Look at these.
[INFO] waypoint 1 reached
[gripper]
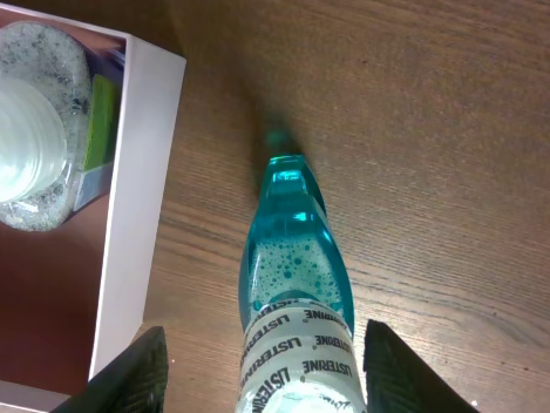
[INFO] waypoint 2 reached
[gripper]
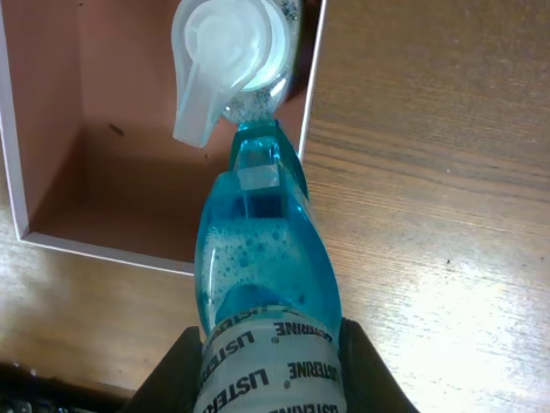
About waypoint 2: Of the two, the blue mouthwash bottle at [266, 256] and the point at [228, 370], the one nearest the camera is the point at [228, 370].
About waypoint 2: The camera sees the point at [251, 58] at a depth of 0.134 meters.
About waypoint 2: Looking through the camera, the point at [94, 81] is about 0.305 meters away.
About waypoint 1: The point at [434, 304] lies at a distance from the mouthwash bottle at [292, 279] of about 0.188 meters.
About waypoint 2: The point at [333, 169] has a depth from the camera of 0.311 meters.
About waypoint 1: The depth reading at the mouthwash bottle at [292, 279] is 0.124 meters.
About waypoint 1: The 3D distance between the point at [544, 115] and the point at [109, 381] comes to 0.270 meters.
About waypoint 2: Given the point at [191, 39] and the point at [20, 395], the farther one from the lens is the point at [20, 395].
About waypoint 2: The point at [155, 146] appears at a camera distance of 0.319 meters.
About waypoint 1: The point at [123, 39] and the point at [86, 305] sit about 0.204 meters from each other.
